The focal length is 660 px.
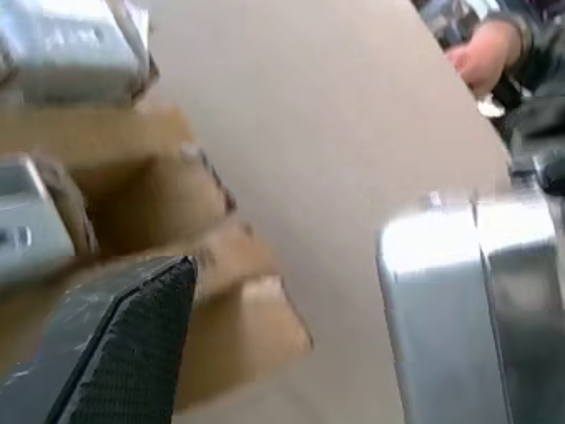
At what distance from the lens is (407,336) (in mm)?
90

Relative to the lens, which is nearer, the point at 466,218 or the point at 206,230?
the point at 466,218

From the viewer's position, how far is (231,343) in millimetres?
192

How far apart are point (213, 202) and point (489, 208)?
0.371 feet

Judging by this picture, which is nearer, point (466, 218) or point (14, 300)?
point (466, 218)

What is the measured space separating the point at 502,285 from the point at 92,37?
0.139 meters

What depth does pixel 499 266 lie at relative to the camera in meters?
0.087

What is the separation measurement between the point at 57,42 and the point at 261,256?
0.080 meters

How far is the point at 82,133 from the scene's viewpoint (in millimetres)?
183

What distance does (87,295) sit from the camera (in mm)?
82

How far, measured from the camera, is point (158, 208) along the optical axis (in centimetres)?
20.1

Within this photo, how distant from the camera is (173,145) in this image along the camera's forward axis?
0.207 m

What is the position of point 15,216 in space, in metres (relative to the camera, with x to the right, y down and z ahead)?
(-0.052, 0.001, 0.138)

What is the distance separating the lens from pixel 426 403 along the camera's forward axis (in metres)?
0.090

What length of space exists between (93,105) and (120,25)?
2.5 centimetres

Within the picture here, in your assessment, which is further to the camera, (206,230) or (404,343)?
(206,230)

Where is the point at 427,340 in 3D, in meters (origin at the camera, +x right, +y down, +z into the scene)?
(0.020, 0.018, 0.089)

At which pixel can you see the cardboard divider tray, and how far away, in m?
(221, 331), 0.194 m
